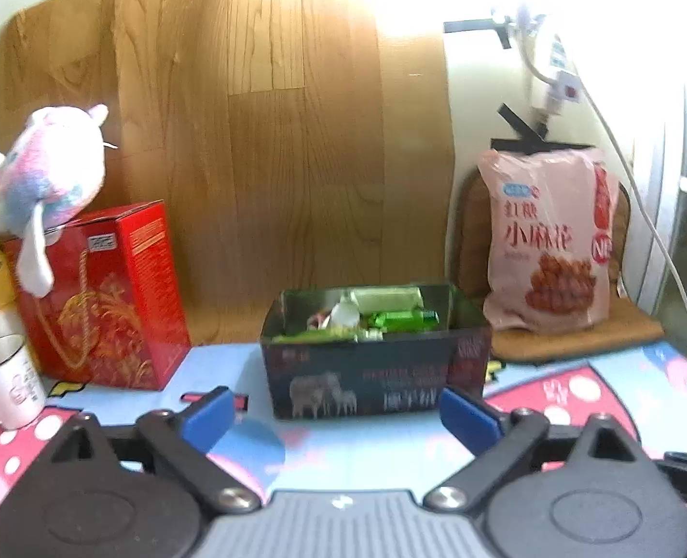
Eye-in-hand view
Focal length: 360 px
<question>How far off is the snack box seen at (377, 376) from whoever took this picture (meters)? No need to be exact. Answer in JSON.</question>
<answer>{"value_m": 0.30}</answer>
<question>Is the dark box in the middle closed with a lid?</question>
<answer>No, it's open.</answer>
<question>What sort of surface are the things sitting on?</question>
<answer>They are on a surface with a colourful covering in light blue, red and white.</answer>
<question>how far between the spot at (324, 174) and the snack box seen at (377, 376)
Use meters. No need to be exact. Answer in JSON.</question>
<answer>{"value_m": 0.24}</answer>
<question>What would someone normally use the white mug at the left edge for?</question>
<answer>Drinking beverages.</answer>
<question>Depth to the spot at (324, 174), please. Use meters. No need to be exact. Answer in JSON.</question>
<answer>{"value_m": 0.41}</answer>
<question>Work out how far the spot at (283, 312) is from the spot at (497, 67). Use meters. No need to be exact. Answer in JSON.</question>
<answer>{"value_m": 0.43}</answer>
